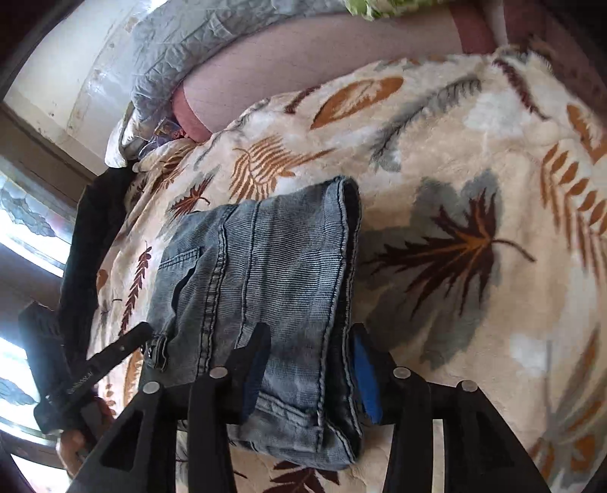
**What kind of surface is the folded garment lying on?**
It is lying on a soft cream blanket with a leaf pattern in brown, orange and grey.

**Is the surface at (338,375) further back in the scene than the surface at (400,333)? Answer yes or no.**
no

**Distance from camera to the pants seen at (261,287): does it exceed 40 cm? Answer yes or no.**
no

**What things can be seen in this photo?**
A folded grey denim garment, a leaf-patterned blanket, a grey quilted cloth, pinkish bedding or cushions, a dark item at the left, and black gripper parts are in view.

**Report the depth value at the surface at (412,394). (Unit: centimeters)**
6.4 cm

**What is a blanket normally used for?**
Keeping warm, especially in bed

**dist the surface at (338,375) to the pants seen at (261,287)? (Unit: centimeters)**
7.4 cm

